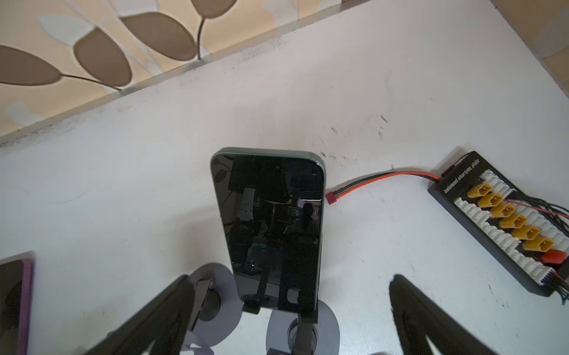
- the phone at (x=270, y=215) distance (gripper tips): 5.0 cm.
